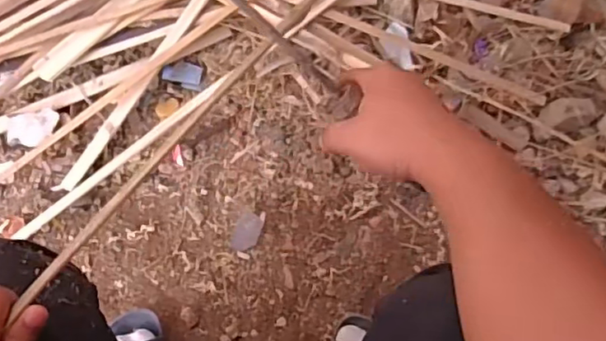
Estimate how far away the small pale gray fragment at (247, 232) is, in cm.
87.4
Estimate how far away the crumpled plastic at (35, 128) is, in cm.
90.3
